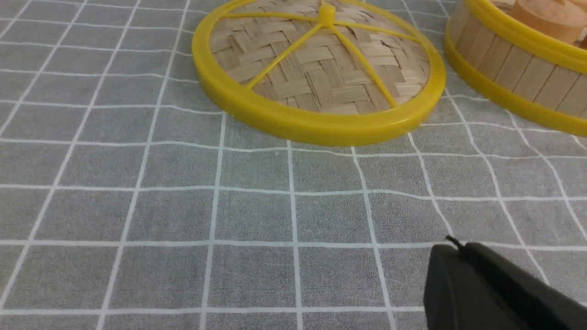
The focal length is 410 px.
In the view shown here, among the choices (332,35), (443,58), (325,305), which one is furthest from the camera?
(443,58)

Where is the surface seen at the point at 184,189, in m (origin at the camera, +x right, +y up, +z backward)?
(-0.070, -0.012, -0.260)

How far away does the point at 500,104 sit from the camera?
367 mm

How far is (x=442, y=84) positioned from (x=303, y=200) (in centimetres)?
17.4

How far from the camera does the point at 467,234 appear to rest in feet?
0.861

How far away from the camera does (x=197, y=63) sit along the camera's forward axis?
0.329 meters

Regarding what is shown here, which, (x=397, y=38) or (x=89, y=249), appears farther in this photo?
(x=397, y=38)

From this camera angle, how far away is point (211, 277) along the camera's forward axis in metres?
0.222

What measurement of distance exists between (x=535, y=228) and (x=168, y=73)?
0.971ft

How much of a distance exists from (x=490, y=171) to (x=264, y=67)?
0.610 feet

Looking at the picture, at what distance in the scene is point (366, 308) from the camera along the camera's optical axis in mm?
220

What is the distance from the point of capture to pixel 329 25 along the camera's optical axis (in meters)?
0.347

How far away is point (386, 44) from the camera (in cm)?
35.5

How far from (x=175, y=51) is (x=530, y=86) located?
302mm

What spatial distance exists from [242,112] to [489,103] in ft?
0.724

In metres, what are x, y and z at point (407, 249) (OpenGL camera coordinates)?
(0.067, -0.047, -0.249)

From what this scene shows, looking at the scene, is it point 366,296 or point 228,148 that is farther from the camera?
point 228,148

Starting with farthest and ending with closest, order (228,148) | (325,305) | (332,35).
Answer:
(332,35) > (228,148) > (325,305)

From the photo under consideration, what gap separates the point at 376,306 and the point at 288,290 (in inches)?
1.89

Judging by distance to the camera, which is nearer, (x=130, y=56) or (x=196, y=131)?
(x=196, y=131)

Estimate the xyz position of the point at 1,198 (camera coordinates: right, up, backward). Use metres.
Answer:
(-0.170, -0.016, -0.240)

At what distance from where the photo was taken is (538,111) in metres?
0.351

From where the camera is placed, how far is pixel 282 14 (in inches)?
14.19
